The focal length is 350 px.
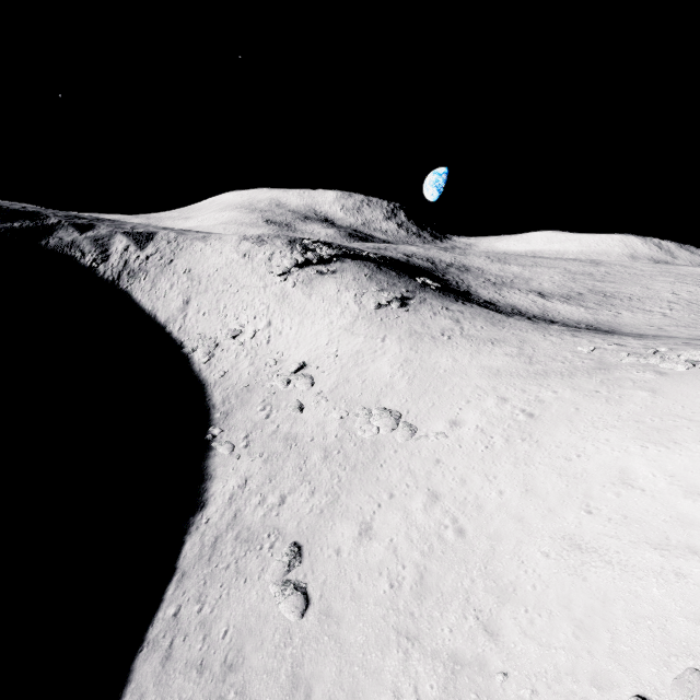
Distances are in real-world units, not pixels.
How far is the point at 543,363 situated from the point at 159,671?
79.8 ft

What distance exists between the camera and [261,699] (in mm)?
9336

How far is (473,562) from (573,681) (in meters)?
4.10

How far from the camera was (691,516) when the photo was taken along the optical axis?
10234mm

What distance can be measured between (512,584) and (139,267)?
45.6 meters

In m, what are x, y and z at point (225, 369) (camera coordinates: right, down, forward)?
(-11.27, 1.74, 31.77)

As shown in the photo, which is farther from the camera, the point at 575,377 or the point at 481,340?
the point at 481,340

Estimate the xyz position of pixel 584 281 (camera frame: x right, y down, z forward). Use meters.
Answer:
(43.11, -12.56, 64.31)

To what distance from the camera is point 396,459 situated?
18484 millimetres

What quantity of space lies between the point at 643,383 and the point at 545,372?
5.18 meters

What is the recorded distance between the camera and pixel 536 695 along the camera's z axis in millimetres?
7781

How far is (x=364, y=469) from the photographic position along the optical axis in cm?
1838

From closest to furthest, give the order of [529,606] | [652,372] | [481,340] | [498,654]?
[498,654] → [529,606] → [652,372] → [481,340]

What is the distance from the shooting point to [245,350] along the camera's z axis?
33500 millimetres

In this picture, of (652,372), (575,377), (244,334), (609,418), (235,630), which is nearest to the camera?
(235,630)

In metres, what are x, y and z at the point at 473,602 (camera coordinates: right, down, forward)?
(3.69, 7.56, 10.50)

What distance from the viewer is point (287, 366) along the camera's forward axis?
1216 inches

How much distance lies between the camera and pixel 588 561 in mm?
10219

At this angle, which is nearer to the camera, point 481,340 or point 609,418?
point 609,418

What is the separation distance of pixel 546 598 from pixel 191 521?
49.4ft

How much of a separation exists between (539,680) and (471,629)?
1975 mm

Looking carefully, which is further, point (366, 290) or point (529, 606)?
point (366, 290)

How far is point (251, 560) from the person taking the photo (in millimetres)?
14211
